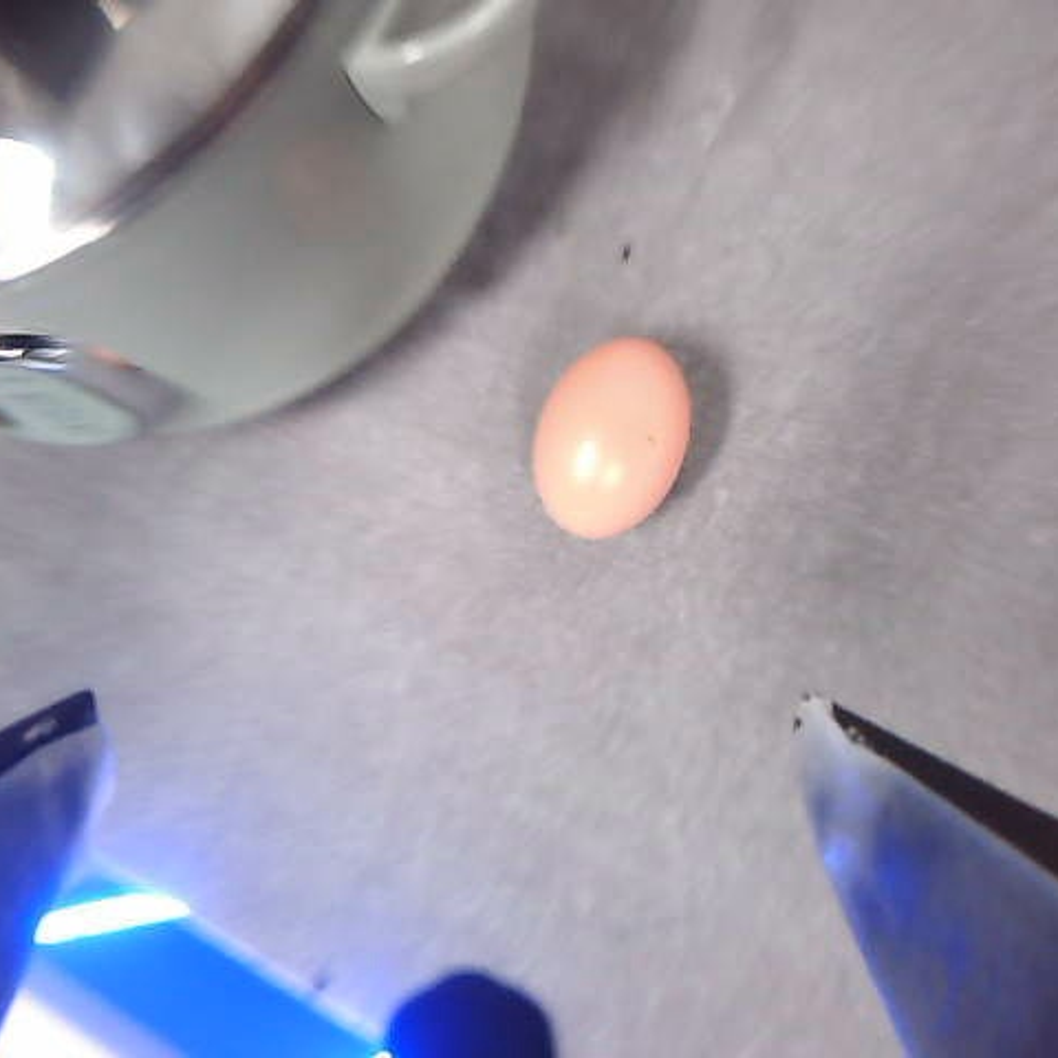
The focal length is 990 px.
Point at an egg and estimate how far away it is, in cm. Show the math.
Pixel: (616, 419)
Edges: (579, 534), (644, 339)
Size in the image = √((644 − 579)² + (534 − 339)²) = 206 px
Real size ≈ 5.8 cm
Depth = focal length × real size / size in the image = 990 × 5.8 / 206 = 27.9 cm
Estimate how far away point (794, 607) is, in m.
0.288
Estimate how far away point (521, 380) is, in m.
0.323
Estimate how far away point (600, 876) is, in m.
0.293
